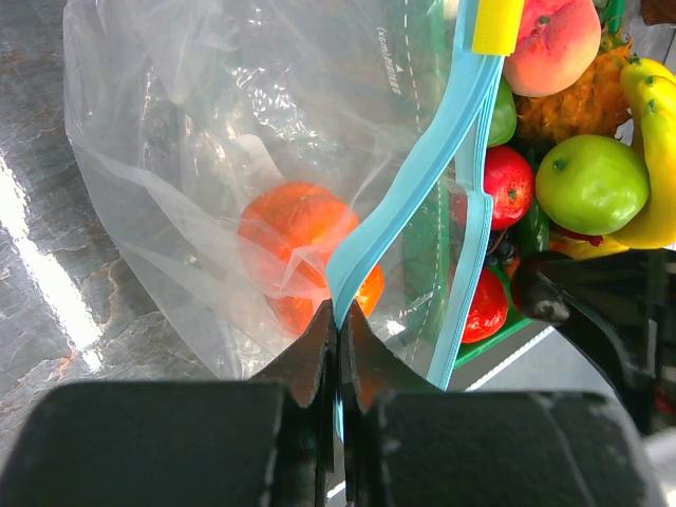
(1) whats closer to the camera the bag located at 211,158 or the spot at 112,44
Solution: The spot at 112,44, by the look of it.
(2) Is the spot at 475,325 nearer to the point the photo was taken from than the spot at 350,63?
Solution: No.
(3) How far does the banana located at 660,148 lie from the point of view of this shot?
Solution: The depth is 27.4 centimeters.
(4) If I drew a straight line from the bag located at 211,158 to the spot at 112,44, how long would it be?
Solution: I get 8.2 centimeters.
(5) How far do you reckon the spot at 569,21 is from the banana located at 660,148?
Solution: My estimate is 10.5 centimeters.
(6) How far is the spot at 569,21 from me, looking through this camera?
Solution: The spot at 569,21 sits about 27.7 centimeters away.
